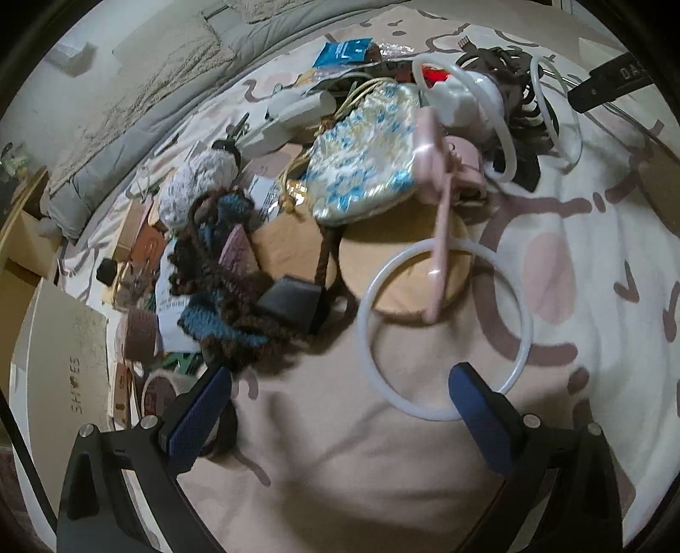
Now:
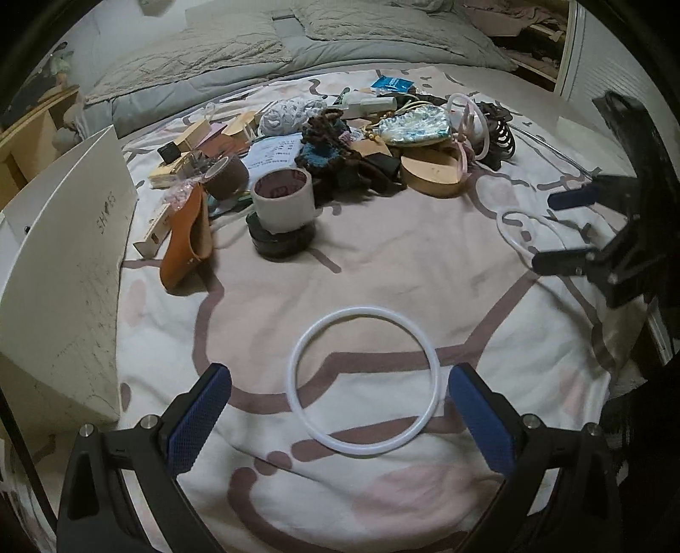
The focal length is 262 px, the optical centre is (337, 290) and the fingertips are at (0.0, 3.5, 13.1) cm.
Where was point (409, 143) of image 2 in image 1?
[342, 219]
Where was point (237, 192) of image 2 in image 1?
[158, 354]
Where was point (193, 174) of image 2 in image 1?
[128, 302]
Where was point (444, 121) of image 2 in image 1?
[409, 129]
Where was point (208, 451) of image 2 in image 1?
out of view
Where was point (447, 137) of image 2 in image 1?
[412, 190]
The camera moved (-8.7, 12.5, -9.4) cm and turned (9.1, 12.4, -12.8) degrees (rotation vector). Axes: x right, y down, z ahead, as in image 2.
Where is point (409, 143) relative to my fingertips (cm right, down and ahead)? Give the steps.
Match in image 1: (342, 219)
Lens distortion: too large to triangulate
Depth by eye ≈ 21.6 cm
Right of the camera ≈ 6.9 cm
Down from the camera ≈ -14.2 cm
Offset = (right, down, depth) − fingertips = (6.9, -14.2, 21.6) − (0.0, 3.5, 13.1) = (6.9, -17.7, 8.5) cm
Between the fingers? no
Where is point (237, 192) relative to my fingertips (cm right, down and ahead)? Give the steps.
Match in image 1: (158, 354)
Lens distortion: too large to triangulate
Depth by eye ≈ 21.3 cm
Right of the camera ≈ -9.1 cm
Down from the camera ≈ -8.8 cm
Offset = (right, down, depth) − fingertips = (-9.1, -8.8, 21.3) − (0.0, 3.5, 13.1) = (-9.1, -12.3, 8.2) cm
Between the fingers? no
